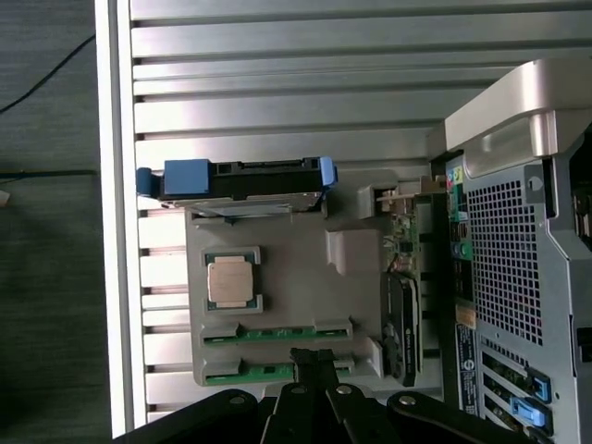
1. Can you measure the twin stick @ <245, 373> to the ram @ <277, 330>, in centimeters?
My estimate is 5.0 centimeters.
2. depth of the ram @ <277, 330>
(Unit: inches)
The ram @ <277, 330> sits about 14.0 inches away.
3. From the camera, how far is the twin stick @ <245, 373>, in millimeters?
Approximately 348 millimeters.
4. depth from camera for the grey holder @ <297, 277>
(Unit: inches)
The camera is 14.4 inches from the grey holder @ <297, 277>.
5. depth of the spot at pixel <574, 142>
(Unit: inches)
The depth is 8.8 inches.
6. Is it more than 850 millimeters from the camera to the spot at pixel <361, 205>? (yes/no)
No
